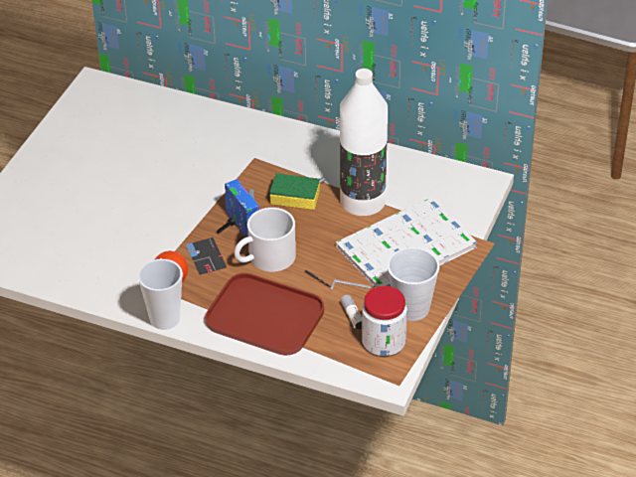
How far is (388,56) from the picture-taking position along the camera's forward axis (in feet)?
10.999

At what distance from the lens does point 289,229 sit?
10.356ft

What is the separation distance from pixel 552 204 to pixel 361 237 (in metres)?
1.440

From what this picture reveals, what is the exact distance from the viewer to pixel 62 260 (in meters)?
3.169

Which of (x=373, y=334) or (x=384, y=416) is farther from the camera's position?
(x=384, y=416)

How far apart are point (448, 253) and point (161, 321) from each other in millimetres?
549

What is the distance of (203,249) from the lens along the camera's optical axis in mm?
3183

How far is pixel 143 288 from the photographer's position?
296.8 centimetres

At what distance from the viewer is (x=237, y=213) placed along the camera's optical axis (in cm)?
320.1

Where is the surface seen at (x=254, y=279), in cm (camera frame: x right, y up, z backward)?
(-11.6, -7.6, -312.1)

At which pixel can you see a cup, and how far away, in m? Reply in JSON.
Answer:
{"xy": [414, 279], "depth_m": 3.066}

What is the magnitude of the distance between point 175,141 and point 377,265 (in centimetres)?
54.3

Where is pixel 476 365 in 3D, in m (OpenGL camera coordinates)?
(0.361, -0.289, -3.868)

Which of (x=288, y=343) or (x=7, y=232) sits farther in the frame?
(x=7, y=232)

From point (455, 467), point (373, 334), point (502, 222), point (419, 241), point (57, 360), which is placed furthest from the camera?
point (57, 360)

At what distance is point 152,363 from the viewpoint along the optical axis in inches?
162.57

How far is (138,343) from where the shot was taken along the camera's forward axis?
4.177 m

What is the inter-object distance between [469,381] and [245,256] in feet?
3.159
